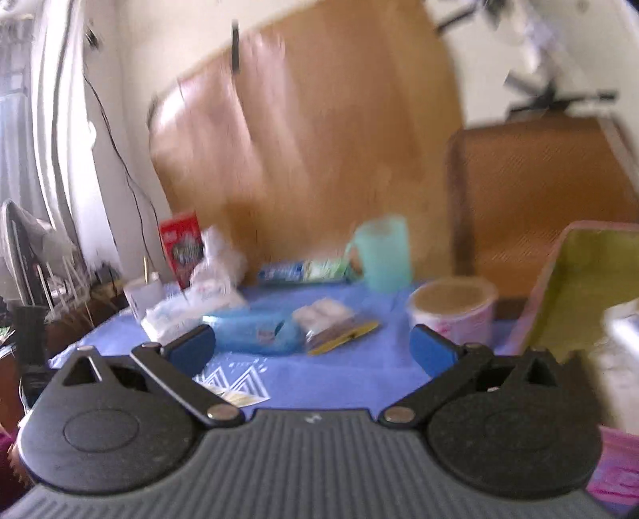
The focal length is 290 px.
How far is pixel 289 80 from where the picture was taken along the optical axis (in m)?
0.503

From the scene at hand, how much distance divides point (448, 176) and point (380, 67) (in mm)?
216

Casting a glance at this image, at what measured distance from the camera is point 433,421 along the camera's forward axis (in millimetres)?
51

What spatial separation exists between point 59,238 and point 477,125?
1.192m

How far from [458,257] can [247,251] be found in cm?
48.0

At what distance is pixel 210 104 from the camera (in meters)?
0.609

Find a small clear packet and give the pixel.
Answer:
(332, 323)

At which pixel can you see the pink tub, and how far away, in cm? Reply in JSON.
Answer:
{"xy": [455, 308], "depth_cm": 25.2}

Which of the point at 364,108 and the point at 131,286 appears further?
the point at 131,286

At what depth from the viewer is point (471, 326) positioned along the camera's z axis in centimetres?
23.6

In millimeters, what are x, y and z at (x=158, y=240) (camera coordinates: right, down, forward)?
(-497, -50, 895)

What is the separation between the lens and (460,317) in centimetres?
23.7

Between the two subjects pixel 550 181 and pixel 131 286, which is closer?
pixel 550 181

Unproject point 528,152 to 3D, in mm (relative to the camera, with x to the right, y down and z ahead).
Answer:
(331, -157, 340)

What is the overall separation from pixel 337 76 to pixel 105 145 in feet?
2.518

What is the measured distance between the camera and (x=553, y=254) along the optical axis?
0.236m

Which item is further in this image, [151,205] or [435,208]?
[151,205]

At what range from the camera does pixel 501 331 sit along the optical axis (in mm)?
262

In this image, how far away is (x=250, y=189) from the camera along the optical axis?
648mm
